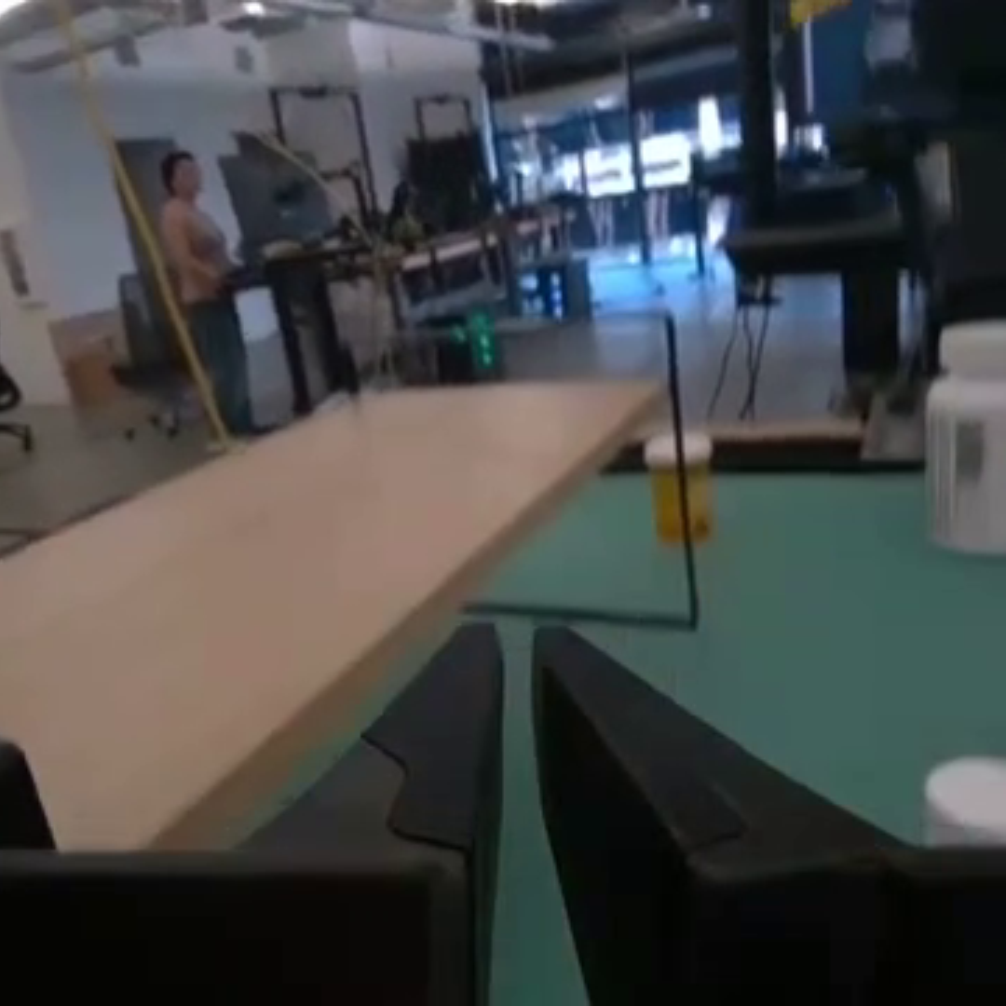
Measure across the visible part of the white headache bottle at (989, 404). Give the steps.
Physical size ≈ 13.5 cm
Endpoints: (989, 322), (989, 551)
Size in pixels = 551 − 322 = 229 px
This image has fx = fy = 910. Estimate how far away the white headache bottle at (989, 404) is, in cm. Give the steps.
Distance = focal length × physical size ÷ size in pixels = 910 × 13.5 ÷ 229 = 53.6 cm
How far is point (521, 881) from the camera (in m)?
0.347
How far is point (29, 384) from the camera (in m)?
4.896
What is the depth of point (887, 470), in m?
0.698
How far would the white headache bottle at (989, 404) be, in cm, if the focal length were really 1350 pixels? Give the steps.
Distance = focal length × physical size ÷ size in pixels = 1350 × 13.5 ÷ 229 = 79.6 cm
